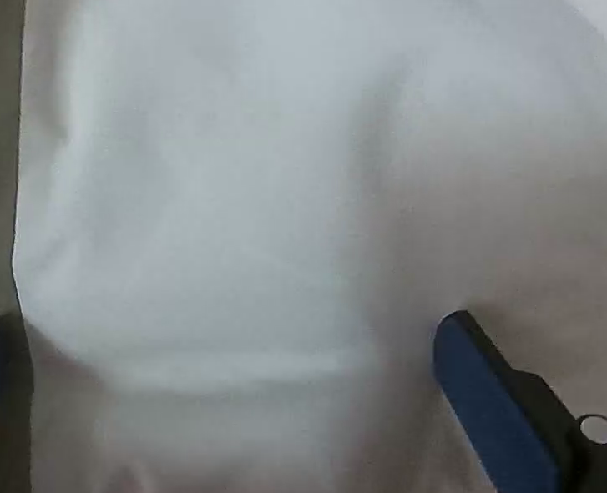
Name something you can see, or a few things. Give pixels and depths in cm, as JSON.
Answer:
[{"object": "large white garment", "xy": [257, 62], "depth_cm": 12.3}]

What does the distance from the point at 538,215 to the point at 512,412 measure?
0.072m

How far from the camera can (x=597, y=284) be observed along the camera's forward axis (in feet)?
0.466

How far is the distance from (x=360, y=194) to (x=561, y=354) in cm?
7.5

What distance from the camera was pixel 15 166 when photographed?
105 millimetres

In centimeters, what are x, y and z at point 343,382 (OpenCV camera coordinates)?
(1.0, 3.2, 11.7)

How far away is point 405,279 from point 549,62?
0.328 ft

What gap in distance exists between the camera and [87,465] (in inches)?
3.79

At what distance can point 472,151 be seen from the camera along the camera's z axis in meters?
0.132

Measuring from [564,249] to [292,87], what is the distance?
91 mm

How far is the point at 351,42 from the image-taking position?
13.0cm

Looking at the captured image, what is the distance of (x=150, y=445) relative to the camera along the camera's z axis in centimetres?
10.1

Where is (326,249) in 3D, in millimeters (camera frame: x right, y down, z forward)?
(5, 1, 116)

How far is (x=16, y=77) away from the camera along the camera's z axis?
109 mm

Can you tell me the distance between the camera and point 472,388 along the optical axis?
9.8cm

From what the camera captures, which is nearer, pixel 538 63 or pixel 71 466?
pixel 71 466

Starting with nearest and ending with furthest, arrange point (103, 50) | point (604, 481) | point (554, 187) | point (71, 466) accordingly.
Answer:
point (604, 481)
point (71, 466)
point (103, 50)
point (554, 187)

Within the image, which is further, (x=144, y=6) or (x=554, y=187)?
(x=554, y=187)
